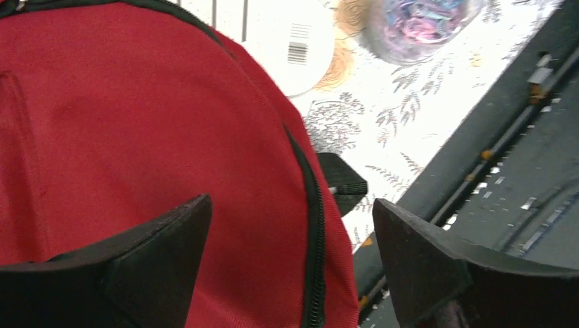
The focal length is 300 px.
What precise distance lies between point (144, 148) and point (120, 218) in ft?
0.145

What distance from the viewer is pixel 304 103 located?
0.232m

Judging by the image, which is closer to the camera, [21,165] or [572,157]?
[21,165]

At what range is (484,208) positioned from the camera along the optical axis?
0.755 feet

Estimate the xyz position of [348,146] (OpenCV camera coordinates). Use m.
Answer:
(0.045, -0.013, 0.233)

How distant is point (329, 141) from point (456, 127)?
0.315 feet

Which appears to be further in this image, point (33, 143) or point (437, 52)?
point (437, 52)

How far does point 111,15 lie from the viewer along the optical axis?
0.173 meters

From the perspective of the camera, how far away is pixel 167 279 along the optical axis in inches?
4.01

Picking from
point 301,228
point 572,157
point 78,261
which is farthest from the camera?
point 572,157

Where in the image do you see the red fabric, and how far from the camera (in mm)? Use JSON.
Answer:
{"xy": [133, 121], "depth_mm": 176}

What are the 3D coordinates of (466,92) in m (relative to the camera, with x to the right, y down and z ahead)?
(0.133, -0.054, 0.225)

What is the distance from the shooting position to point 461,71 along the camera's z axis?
0.734 feet

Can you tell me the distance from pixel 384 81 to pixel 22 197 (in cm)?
24.7

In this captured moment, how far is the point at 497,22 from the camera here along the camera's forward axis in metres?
0.219

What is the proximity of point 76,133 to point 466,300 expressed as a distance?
20.6 centimetres

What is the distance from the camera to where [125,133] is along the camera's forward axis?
0.177 metres

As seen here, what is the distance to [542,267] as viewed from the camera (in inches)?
2.47
